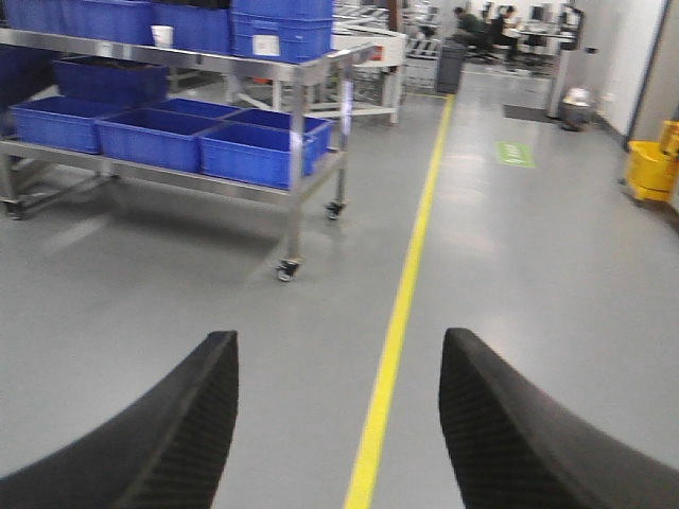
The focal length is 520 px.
Prompt: Looking at this photo, what's the depth of pixel 324,172?
Response: 2.36 meters

Prompt: Looking at this photo, what's the depth of pixel 262,209?
Response: 2.89 meters

Prompt: Looking at this photo, what's the depth of pixel 89,249?
Response: 2.33 meters

Prompt: Looking at this photo, what's the depth of pixel 294,87?
Response: 1.85 meters

